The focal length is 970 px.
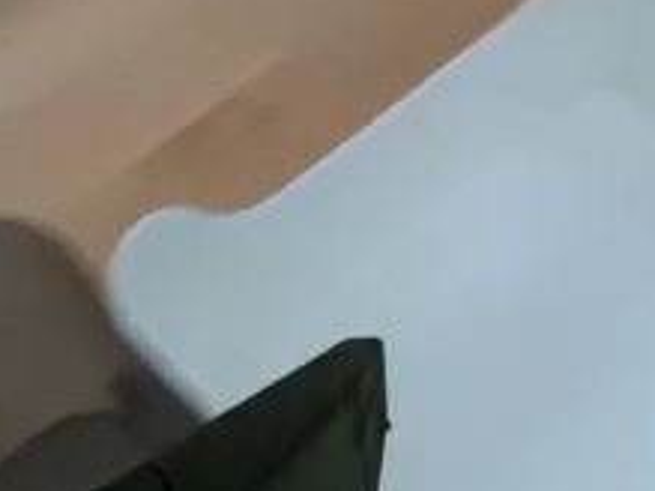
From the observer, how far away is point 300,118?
0.347 meters

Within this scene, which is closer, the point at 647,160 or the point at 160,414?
the point at 160,414

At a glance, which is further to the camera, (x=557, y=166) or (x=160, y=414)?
(x=557, y=166)

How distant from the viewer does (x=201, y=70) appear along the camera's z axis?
14.27 inches

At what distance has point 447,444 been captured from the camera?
0.902ft

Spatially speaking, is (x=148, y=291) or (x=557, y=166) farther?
(x=557, y=166)

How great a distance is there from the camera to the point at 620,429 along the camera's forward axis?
27.1cm

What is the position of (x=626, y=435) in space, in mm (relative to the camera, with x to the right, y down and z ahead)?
(86, 55, 270)

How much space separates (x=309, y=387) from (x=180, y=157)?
0.846ft

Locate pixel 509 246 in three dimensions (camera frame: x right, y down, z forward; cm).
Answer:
(5.9, 0.1, 30.5)

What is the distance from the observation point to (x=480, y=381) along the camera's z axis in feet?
0.931

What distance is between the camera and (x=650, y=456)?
0.870 ft

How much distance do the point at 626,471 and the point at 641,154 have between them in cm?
11.1

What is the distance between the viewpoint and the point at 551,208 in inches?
12.23

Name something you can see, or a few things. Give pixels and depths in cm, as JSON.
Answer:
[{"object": "white bin", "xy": [578, 306], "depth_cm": 29.2}]

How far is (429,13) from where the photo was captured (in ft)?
1.206

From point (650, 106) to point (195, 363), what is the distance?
0.190 meters

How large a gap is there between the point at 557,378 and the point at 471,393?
0.026 metres
